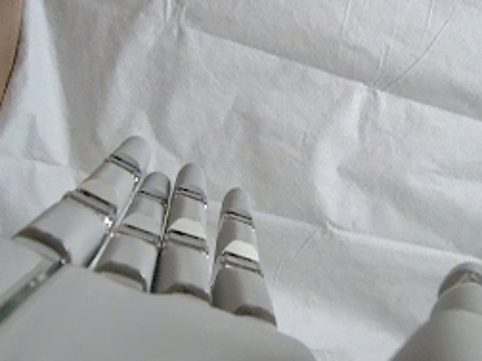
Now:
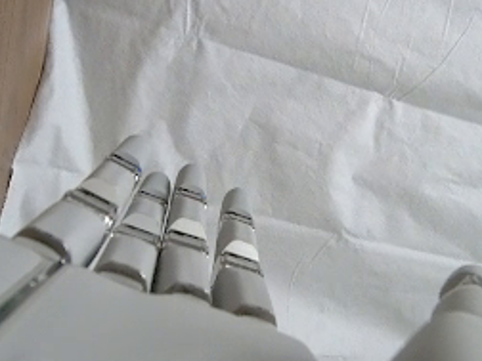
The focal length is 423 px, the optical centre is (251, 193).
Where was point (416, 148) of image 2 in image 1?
[400, 138]
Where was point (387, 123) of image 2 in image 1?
[371, 113]
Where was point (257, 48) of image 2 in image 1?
[239, 36]
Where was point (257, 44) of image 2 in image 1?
[239, 32]
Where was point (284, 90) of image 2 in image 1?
[267, 79]
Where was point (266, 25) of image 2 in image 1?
[249, 12]
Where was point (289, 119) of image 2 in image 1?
[273, 109]
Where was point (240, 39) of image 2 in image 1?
[222, 26]
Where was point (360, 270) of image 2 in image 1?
[345, 262]
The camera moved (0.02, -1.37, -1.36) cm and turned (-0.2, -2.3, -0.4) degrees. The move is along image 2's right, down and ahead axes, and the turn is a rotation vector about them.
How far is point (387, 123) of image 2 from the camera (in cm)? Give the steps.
Match in image 1: (371, 113)
Lens distortion: small, but non-square pixels can throw off triangulation
Depth ≈ 65.2 cm
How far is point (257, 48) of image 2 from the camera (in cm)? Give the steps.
Match in image 1: (239, 36)
Lens distortion: small, but non-square pixels can throw off triangulation
Depth ≈ 60.1 cm
